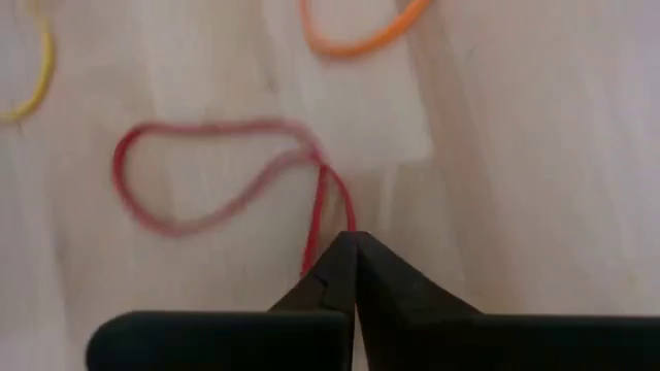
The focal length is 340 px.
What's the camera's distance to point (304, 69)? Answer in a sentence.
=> Point (304, 69) sits about 11.6 centimetres away.
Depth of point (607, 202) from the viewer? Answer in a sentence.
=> It's 10.6 centimetres away.
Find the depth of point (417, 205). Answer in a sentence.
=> It's roughly 11.1 centimetres from the lens.
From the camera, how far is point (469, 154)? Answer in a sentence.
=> It's about 11.0 centimetres away.
